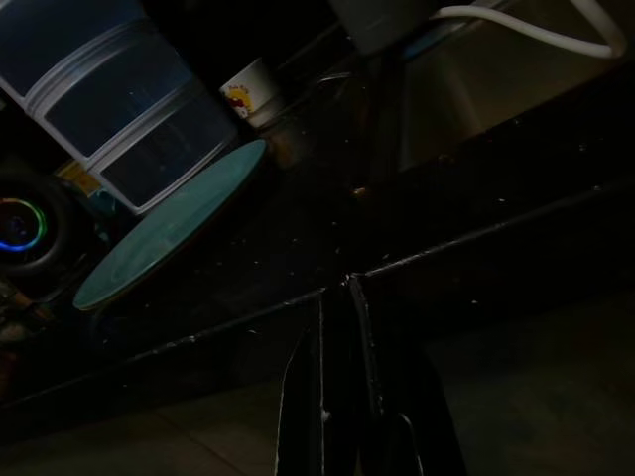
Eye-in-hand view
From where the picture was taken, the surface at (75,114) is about 55.9 centimeters away.
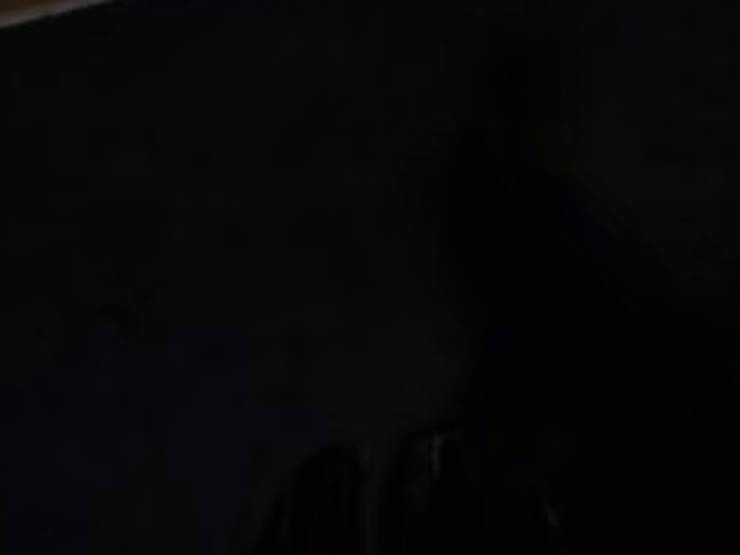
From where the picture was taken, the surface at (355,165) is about 64.9 centimeters away.
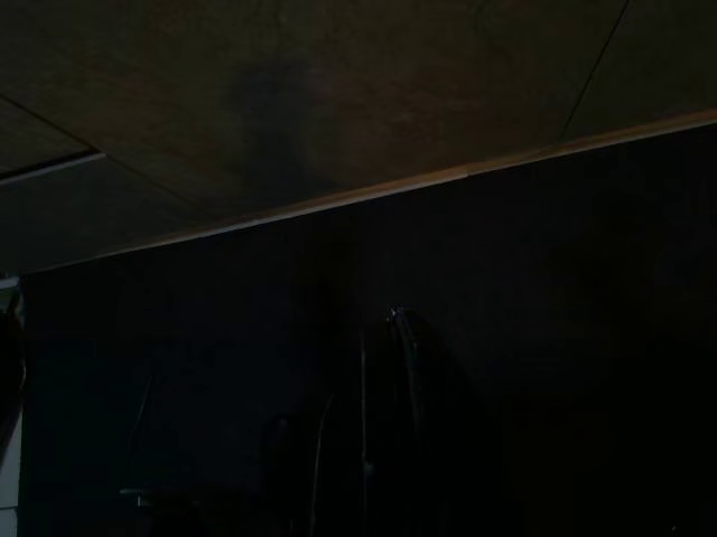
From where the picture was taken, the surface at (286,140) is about 51.3 centimeters away.
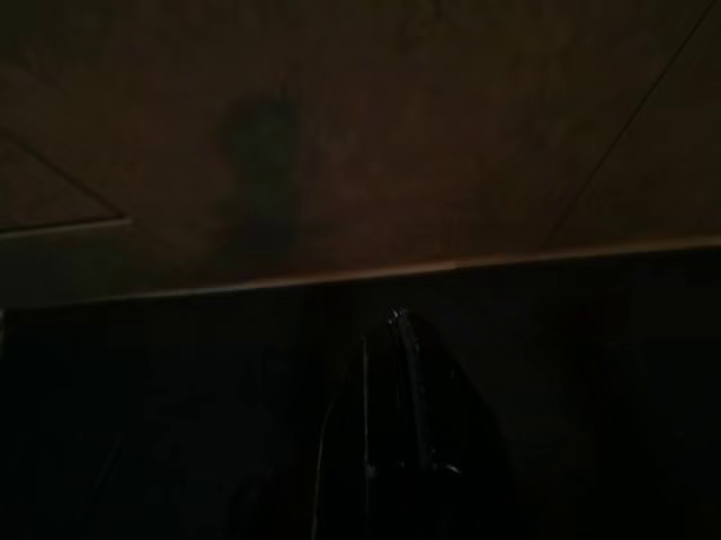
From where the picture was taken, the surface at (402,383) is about 7.8 centimeters away.
